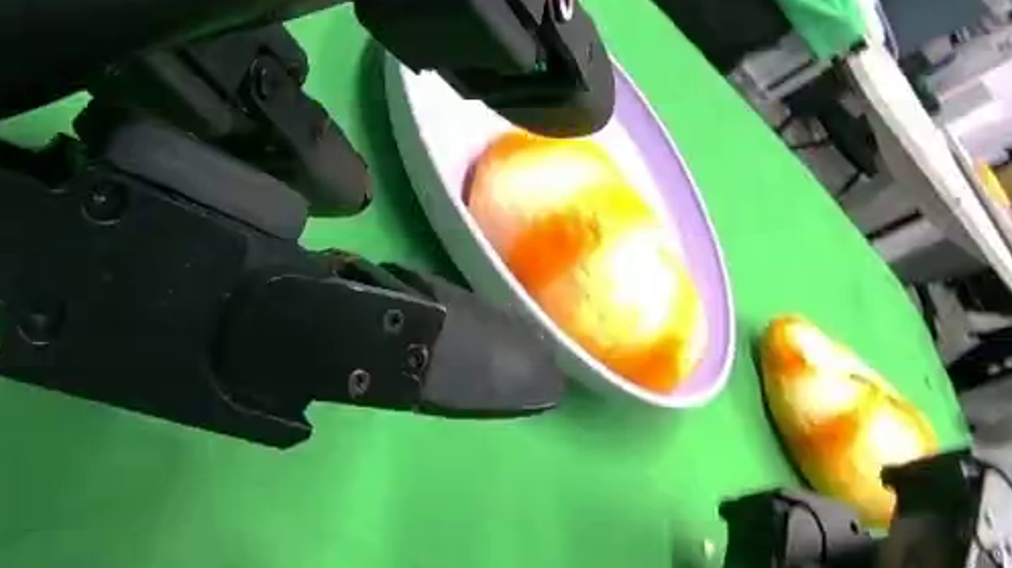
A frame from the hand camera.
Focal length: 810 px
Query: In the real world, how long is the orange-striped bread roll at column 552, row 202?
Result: That's around 10.0 centimeters.
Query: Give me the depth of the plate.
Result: 30.5 centimeters or so.
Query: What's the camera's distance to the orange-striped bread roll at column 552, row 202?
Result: The camera is 25.1 centimeters from the orange-striped bread roll at column 552, row 202.
